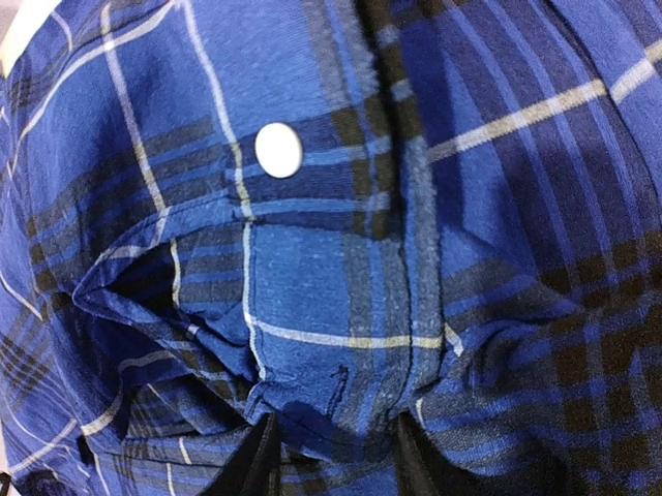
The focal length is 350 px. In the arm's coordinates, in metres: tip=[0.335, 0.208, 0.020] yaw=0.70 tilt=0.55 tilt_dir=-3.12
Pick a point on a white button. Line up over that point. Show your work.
White button: pixel (279, 152)
Spot straight below the gripper: (336, 428)
Error right in the picture ≈ -0.007 m
Error up in the picture ≈ 0.076 m
Picture right, in the arm's axes = (cos(yaw), sin(yaw)) = (cos(0.70), sin(0.70)) = (0.765, 0.644)
Picture up, in the arm's axes = (-sin(yaw), cos(yaw)) = (-0.644, 0.765)
Move = error right × picture right + error up × picture up = -0.007 × (0.765, 0.644) + 0.076 × (-0.644, 0.765) = (-0.054, 0.054) m
Target = tip + move = (0.335, 0.208) + (-0.054, 0.054) = (0.281, 0.262) m
Length of the move = √((-0.054)² + 0.054²) = 0.076 m
Lined up before the move (within 0.02 m)? 0.076 ≥ 0.02, so no
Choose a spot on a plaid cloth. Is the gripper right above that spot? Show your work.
Plaid cloth: pixel (451, 269)
Spot straight below the gripper: (336, 428)
Error right in the picture ≈ 0.030 m
Error up in the picture ≈ 0.048 m
Picture right, in the arm's axes = (cos(yaw), sin(yaw)) = (cos(0.70), sin(0.70)) = (0.765, 0.644)
Picture up, in the arm's axes = (-sin(yaw), cos(yaw)) = (-0.644, 0.765)
Move = error right × picture right + error up × picture up = 0.030 × (0.765, 0.644) + 0.048 × (-0.644, 0.765) = (-0.008, 0.056) m
Target = tip + move = (0.335, 0.208) + (-0.008, 0.056) = (0.327, 0.264) m
Length of the move = √((-0.008)² + 0.056²) = 0.057 m
Lined up (within 0.02 m)? 0.057 ≥ 0.02, so no
